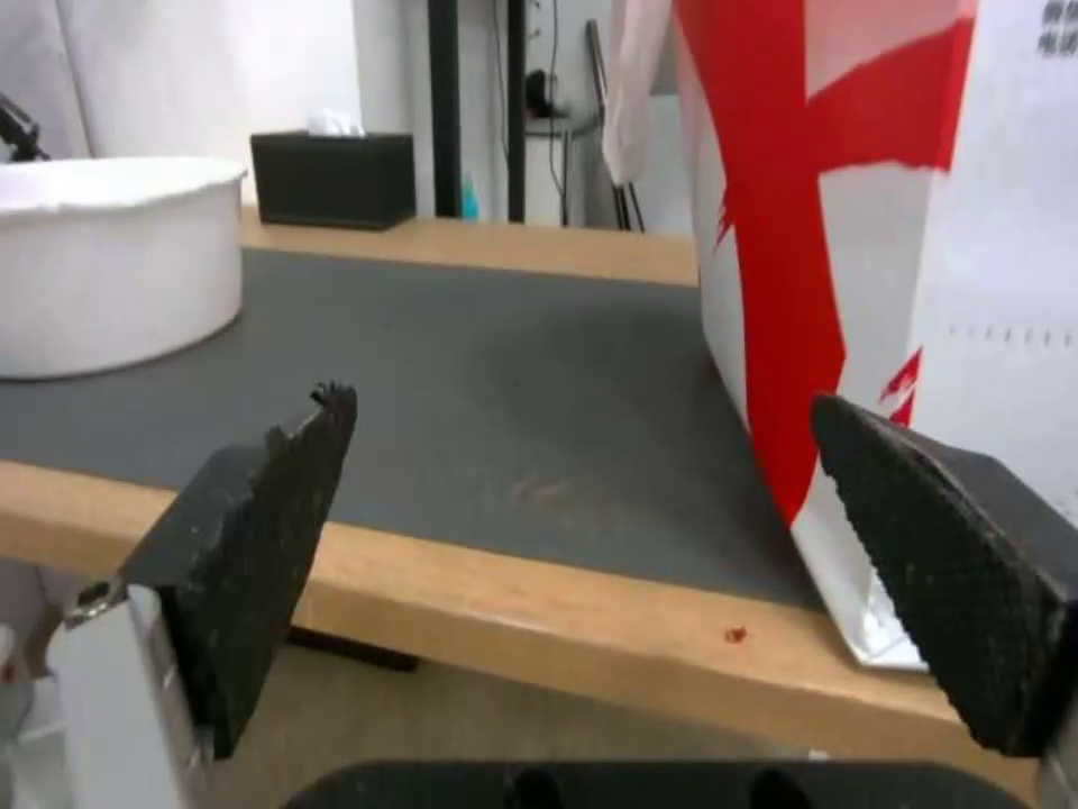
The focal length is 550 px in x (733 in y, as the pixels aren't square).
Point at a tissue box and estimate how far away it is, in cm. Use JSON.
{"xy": [327, 181], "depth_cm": 77.8}
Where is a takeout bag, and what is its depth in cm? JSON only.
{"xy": [882, 150], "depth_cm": 18.0}
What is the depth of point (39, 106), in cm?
93.2
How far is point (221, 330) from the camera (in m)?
0.464
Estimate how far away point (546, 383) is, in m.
0.399
